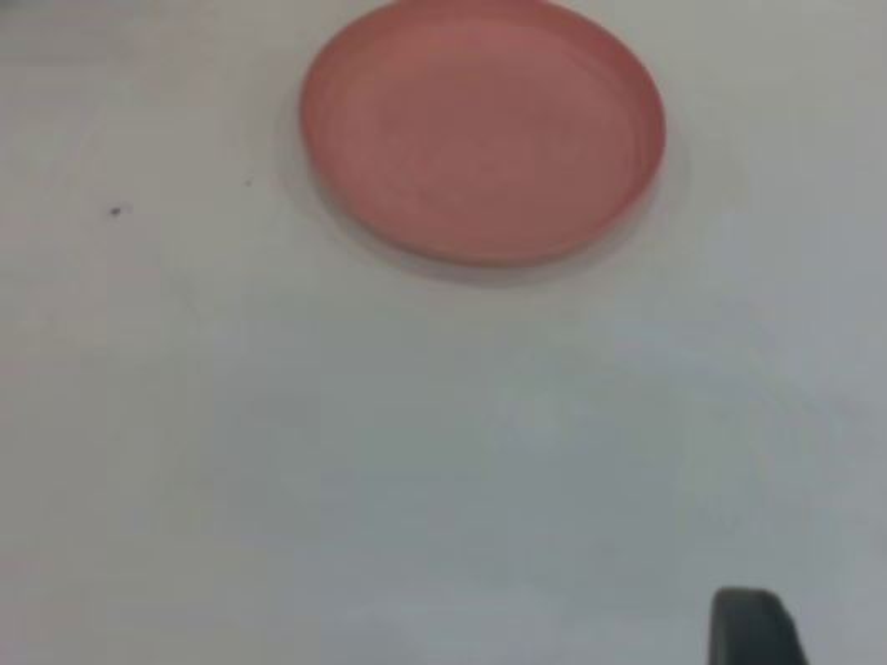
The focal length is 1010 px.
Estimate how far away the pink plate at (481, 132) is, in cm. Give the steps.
Real size ≈ 20.0 cm
Edge pixels: (303, 133), (663, 133)
Apparent size = 663 - 303 = 360 px
Depth = focal length * real size / apparent size = 1010 * 20.0 / 360 = 56.1 cm
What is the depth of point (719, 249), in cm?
55.2
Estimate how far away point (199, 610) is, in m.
0.43
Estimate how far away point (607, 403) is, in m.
0.50
